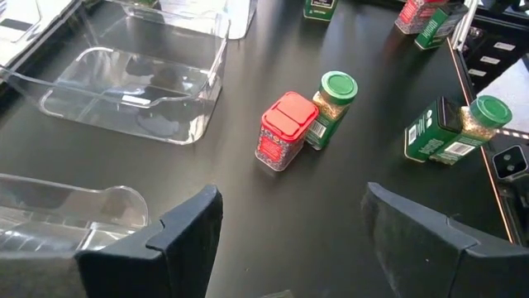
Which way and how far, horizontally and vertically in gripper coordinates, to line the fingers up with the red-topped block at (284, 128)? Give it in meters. right: 0.009 meters, down: 0.021 meters
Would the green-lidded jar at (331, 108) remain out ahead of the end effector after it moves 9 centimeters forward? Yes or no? yes
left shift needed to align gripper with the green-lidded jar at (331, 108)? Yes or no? no
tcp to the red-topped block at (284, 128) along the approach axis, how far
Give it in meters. ~0.188 meters
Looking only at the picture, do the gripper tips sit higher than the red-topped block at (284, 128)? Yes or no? no
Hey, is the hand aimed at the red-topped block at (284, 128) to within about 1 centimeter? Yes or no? no
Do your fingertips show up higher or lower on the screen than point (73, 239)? higher
